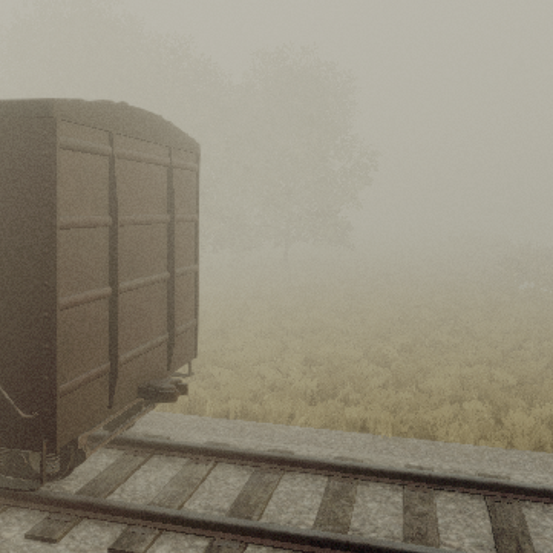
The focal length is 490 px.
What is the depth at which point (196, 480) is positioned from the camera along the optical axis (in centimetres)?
712

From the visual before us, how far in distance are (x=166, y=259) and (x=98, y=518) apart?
3364 millimetres

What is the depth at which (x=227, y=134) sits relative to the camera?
1239 inches

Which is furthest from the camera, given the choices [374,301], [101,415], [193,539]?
[374,301]

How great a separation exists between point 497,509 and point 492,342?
30.8ft

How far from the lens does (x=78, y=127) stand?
552cm

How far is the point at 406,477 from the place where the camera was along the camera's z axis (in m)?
6.86

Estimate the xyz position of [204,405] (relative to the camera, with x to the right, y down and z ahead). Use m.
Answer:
(-1.44, 2.61, 10.78)

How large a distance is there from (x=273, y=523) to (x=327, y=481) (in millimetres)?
1050

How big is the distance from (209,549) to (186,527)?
17.8 inches

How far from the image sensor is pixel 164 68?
2806cm

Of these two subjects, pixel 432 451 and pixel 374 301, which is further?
pixel 374 301

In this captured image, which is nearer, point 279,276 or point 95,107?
point 95,107

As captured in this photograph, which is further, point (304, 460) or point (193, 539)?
point (304, 460)

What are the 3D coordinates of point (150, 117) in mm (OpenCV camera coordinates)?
(-1709, -2231, 6769)

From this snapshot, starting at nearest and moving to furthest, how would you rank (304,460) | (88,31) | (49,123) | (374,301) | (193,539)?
1. (49,123)
2. (193,539)
3. (304,460)
4. (374,301)
5. (88,31)

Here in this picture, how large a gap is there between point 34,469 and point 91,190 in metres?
3.39

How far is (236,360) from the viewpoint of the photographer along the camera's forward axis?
13152 millimetres

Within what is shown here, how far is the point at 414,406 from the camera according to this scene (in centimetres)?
1010

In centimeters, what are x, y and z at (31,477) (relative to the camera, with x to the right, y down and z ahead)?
(-286, 233, 643)

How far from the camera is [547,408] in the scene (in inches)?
367

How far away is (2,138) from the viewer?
531 cm

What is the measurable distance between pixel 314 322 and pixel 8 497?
10.9 m
